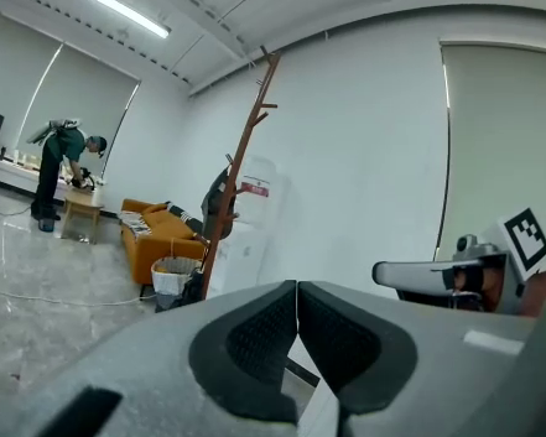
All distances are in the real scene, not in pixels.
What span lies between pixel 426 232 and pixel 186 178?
2.845 metres

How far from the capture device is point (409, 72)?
2.712 feet

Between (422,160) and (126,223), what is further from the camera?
(126,223)

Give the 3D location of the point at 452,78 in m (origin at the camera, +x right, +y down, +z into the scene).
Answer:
(1.197, -0.911, 0.696)

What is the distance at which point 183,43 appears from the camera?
6.463 ft

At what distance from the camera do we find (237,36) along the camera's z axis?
5.632 feet

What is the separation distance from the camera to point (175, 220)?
2.169 m

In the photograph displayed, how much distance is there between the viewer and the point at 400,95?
867mm

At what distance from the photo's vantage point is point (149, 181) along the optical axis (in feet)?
10.681

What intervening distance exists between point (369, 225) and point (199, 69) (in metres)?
3.617

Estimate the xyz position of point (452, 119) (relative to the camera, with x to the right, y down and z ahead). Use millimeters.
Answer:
(1090, -575, 732)

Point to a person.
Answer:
[62, 156]

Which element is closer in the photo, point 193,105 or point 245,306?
point 245,306

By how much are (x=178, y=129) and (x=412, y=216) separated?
4.064 meters

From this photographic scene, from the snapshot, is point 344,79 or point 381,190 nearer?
point 381,190

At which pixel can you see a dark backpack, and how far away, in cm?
(218, 203), 71.8 cm

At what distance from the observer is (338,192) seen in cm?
108.1

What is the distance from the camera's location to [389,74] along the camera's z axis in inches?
36.12

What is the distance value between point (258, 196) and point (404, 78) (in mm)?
1294
